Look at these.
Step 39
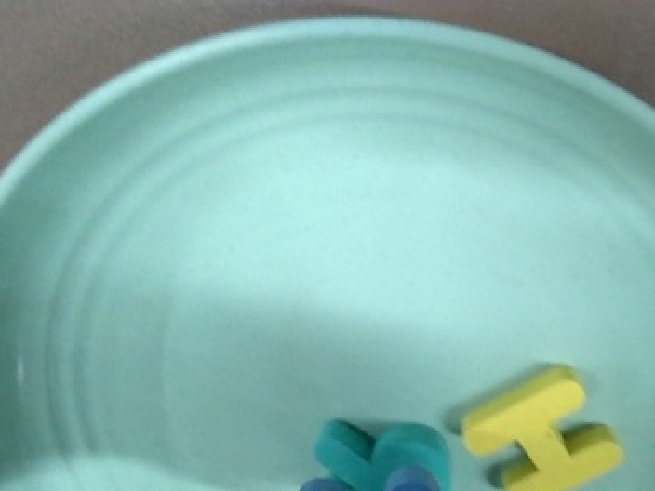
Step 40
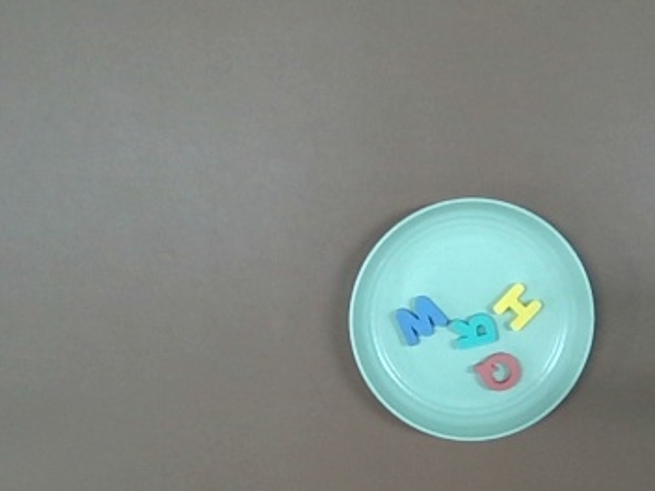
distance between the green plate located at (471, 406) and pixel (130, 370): 29.1 cm
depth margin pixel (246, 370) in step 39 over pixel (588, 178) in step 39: 3.5 cm
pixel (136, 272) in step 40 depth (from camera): 62.8 cm
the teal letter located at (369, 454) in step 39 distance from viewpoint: 17.8 cm
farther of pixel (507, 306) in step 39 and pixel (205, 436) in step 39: pixel (205, 436) in step 39
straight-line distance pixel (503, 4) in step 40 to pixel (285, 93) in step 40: 19.1 cm
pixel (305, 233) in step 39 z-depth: 16.9 cm
